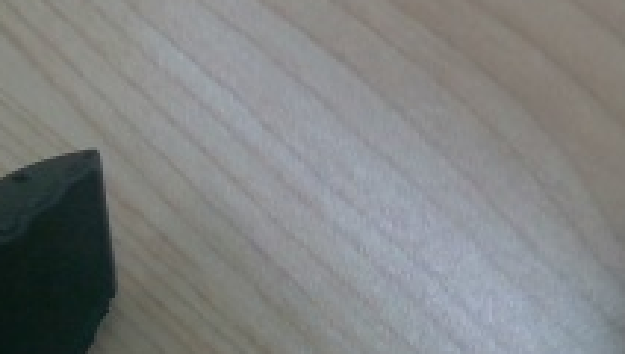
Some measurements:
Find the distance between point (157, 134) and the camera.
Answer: approx. 11.3cm
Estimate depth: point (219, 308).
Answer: approx. 10.1cm
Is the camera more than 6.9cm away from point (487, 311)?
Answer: yes
